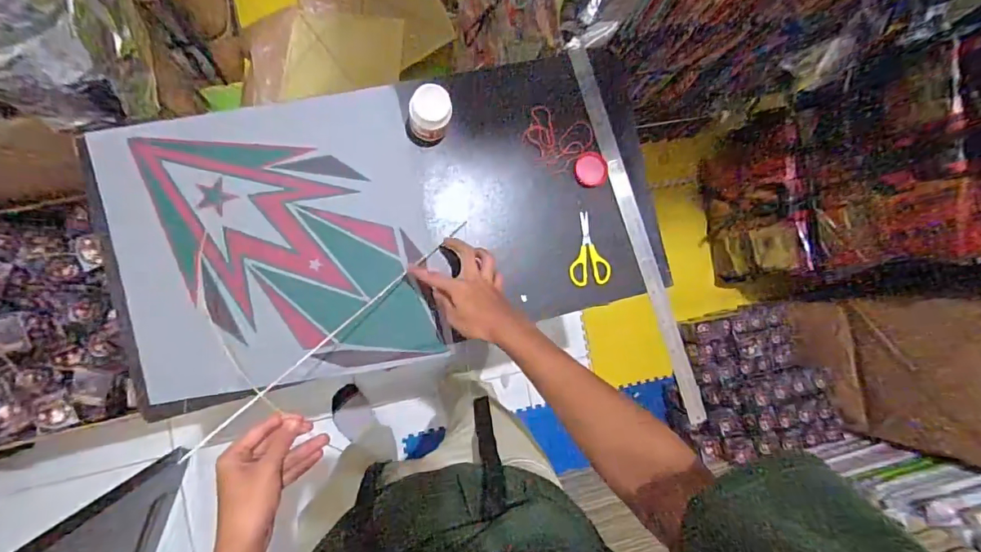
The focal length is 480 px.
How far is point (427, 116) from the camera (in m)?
0.663
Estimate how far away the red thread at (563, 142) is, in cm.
75.5
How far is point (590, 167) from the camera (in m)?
0.756
